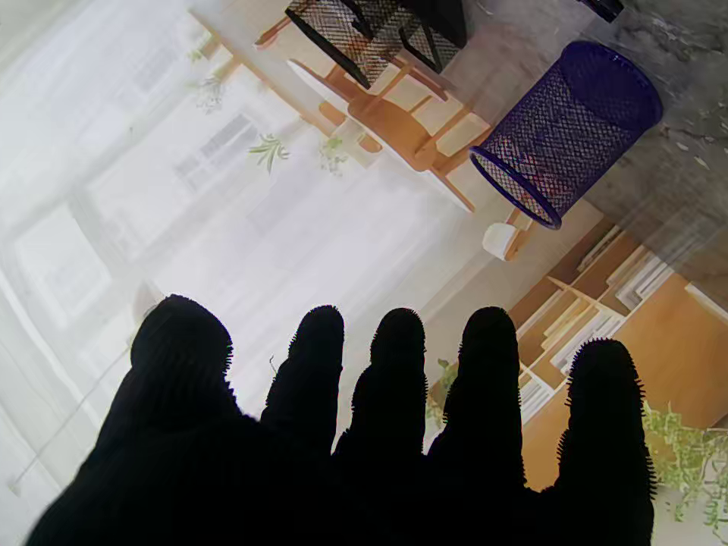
Q: What depth does the camera see the surface at <500, 290> at?
[a] 176 centimeters
[b] 55 centimeters
[c] 98 centimeters
[d] 31 centimeters
A: b
Q: what is distance of the surface at <196, 112> to the camera
[a] 42 centimeters
[b] 23 centimeters
[c] 75 centimeters
[d] 136 centimeters
A: c
Q: The surface at <409, 101> or the surface at <54, 170>: which one is nearer the camera?
[a] the surface at <54, 170>
[b] the surface at <409, 101>
A: b
Q: For this image, determine the depth of the surface at <143, 114>.
[a] 143 centimeters
[b] 480 centimeters
[c] 78 centimeters
[d] 262 centimeters
A: c
Q: Please determine how far apart the surface at <500, 290> and the surface at <54, 170> are.
[a] 136 centimeters
[b] 225 centimeters
[c] 83 centimeters
A: c
Q: the surface at <552, 26> further than 40 centimeters from cam
[a] No
[b] Yes
A: a
Q: If you stretched a string from the surface at <143, 114> straight to the surface at <552, 26>, how long would it be?
[a] 74 centimeters
[b] 133 centimeters
A: a
